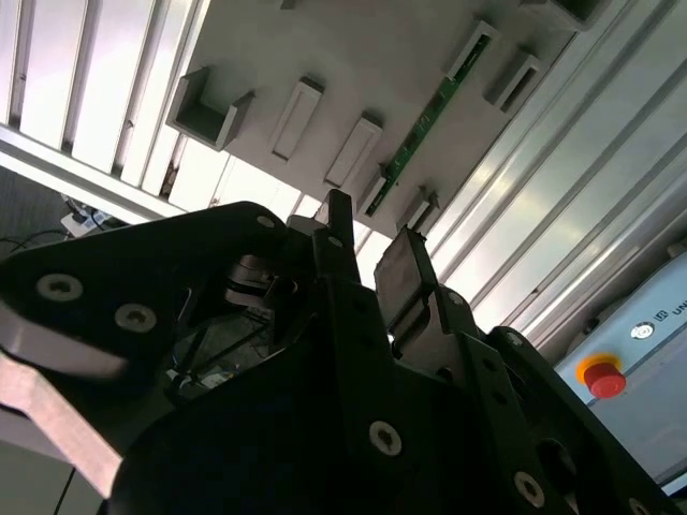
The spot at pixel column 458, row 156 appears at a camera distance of 30.7 centimetres.
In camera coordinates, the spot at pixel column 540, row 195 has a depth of 32.4 centimetres.
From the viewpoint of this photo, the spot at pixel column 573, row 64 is 27.7 centimetres away.
